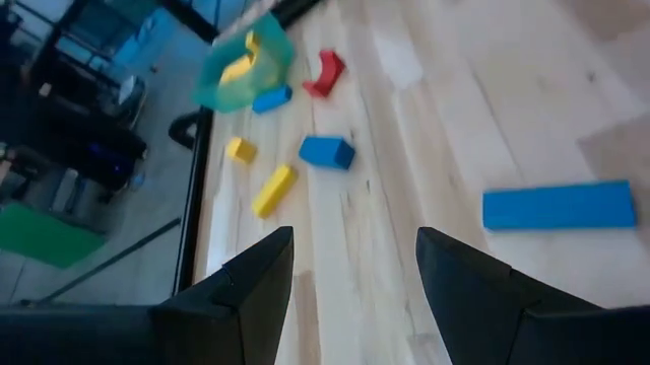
Assuming the lens faces north, is the blue bar block @ (585, 206) east or west of the red block @ (319, 87)?
=> east
If the gripper always grabs whichever remaining object is closest to the camera, would it grab the blue bar block @ (585, 206) later than the red block @ (319, 87)?
=> no
If I'm looking into the lens and want the blue bar block @ (585, 206) moved next to the red block @ (319, 87), do I move it to my right or left?
=> right
If a background remover erased everything farther away than the nearer of the red block @ (319, 87) and the blue bar block @ (585, 206), would the red block @ (319, 87) be erased?
=> yes
